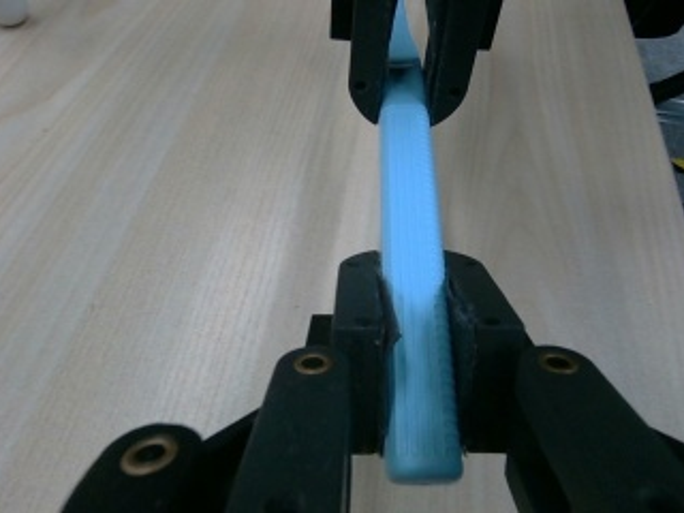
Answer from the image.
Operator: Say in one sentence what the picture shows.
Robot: Two black grippers hold a long, light blue ribbed object between them above a light wood-grain surface.
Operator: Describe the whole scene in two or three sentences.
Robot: A black gripper in the foreground holds the near end of a long, light blue object with a ribbed surface. A second pair of black jaws grips the same object farther away. Below them is a pale surface with a wood-grain pattern.
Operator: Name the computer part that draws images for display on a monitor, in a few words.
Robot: The graphics card (GPU)
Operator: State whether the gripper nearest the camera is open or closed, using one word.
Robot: Closed
Operator: Need depth of the ribbed handle at pixel [409, 201] from the camera.
Robot: 3.8 in
Operator: What depth does the camera see pixel [370, 432] at?
Robot: 2.9 in
Operator: Seen from the camera, which is farther off, pixel [353, 355] or pixel [507, 114]?
Robot: Pixel [507, 114]
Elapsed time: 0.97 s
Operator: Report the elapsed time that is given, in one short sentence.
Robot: The elapsed time is 0.97 s.
